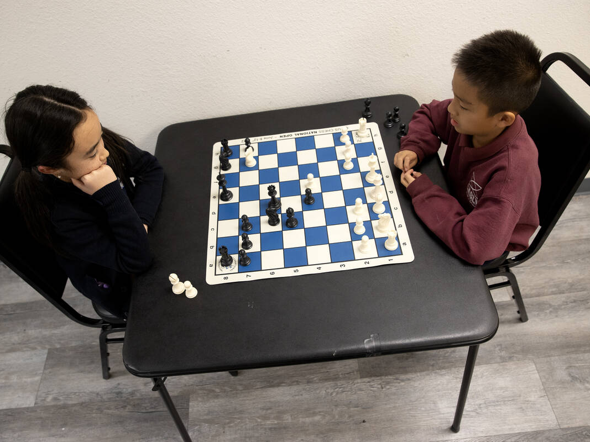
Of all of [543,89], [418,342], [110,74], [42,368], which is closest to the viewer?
[418,342]

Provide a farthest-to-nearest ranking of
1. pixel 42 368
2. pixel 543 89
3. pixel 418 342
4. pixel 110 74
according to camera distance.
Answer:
1. pixel 42 368
2. pixel 110 74
3. pixel 543 89
4. pixel 418 342

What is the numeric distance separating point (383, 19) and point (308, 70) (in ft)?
1.11

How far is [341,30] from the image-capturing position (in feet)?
5.44

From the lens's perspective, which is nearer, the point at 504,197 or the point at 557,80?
the point at 504,197

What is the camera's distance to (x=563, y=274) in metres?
2.10

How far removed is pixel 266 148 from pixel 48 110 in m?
0.73

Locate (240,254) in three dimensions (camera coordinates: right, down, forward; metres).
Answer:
(-0.16, 0.10, 1.27)

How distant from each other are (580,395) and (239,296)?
146 cm

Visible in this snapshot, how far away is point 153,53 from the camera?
1.68 m

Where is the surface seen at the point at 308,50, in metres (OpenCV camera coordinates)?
(0.05, -0.66, 1.71)

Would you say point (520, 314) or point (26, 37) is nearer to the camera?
point (26, 37)

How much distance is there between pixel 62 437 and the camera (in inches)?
72.5

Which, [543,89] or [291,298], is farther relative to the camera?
[543,89]

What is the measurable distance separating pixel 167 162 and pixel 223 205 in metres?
0.35

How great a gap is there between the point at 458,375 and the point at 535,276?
65 centimetres

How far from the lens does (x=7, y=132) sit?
1149 millimetres

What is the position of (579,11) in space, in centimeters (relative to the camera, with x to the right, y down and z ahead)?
(105, -78, 165)

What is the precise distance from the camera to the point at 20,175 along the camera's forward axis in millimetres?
1272

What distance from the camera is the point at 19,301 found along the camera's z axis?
2305mm

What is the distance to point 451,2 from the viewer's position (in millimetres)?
1599

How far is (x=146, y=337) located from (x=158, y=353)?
0.21 feet

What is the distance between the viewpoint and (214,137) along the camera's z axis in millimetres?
1735
